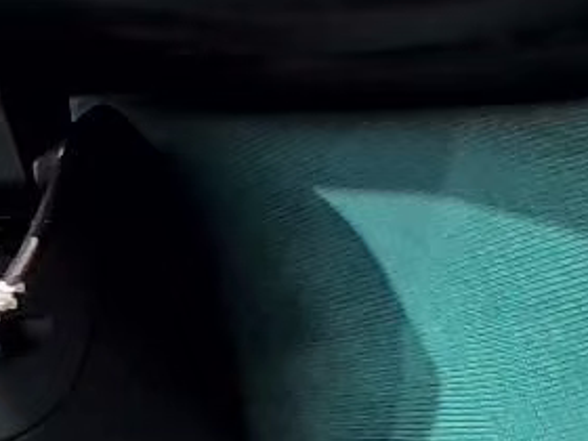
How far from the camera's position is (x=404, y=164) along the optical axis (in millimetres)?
71

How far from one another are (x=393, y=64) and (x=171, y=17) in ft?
0.07

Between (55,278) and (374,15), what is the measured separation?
3.7 cm

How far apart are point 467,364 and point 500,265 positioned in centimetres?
1.1

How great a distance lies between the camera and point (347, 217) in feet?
0.24

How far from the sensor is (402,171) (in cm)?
7.1

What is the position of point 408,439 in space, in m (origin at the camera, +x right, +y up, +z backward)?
(0.013, -0.025, -0.072)

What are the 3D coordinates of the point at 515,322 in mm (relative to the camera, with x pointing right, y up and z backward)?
(24, -11, -71)

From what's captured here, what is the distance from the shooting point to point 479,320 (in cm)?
7.1

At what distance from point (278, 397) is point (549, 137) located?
4.2cm

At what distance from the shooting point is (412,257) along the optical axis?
2.82 inches

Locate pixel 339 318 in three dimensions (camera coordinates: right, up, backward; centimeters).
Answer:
(0.5, -1.1, -7.3)

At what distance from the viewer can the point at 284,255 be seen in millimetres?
74

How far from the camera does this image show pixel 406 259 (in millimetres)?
72

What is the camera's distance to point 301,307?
7.4 centimetres

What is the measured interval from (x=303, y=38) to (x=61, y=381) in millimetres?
38

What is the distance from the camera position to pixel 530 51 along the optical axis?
0.06 metres
